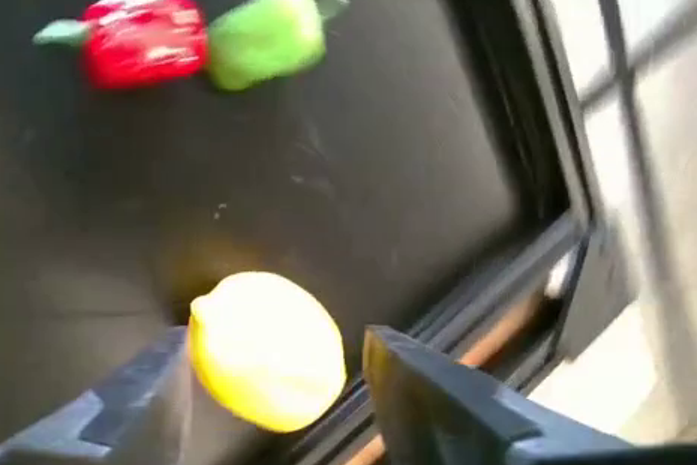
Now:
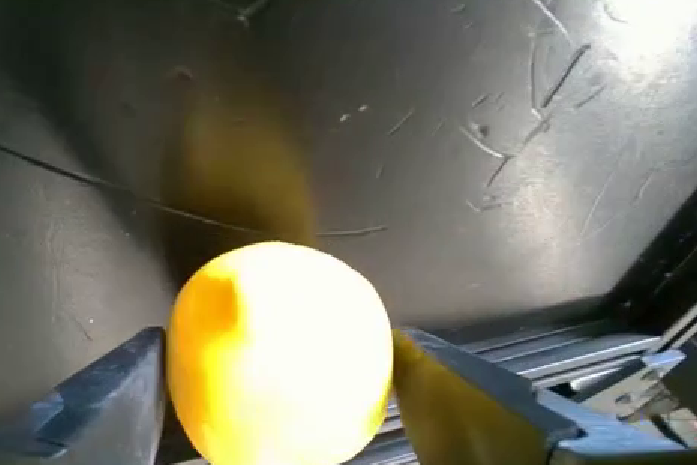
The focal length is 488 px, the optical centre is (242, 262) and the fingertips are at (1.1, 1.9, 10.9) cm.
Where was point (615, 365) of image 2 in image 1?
[569, 255]
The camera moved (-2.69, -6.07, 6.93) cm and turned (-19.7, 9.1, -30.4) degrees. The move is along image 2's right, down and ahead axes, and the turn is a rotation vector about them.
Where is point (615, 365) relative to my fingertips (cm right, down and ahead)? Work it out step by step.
Match in image 1: (569, 255)
Lens distortion: small
Without the rotation = (569, 255) rotated by (19.7, -9.1, 30.4) degrees = (475, 235)
Shift in x = 475 − 615 = -140 px
Pixels from centre = 475 − 242 = 233 px
Depth = (focal length × move right − pixels from centre × move ahead) / shift = (488 × (-2.69) − 233 × 6.93) / (-140) = (-1312.72 − 1614.69) / (-140) = -2927.41 / (-140) = 20.9 cm
Right of the camera ≈ 16.2 cm
Down from the camera ≈ 4.5 cm
Offset = (right, down, depth) − fingertips = (16.2, 4.5, 20.9) − (1.1, 1.9, 10.9) = (15.1, 2.6, 10.0) cm
Between the fingers? no
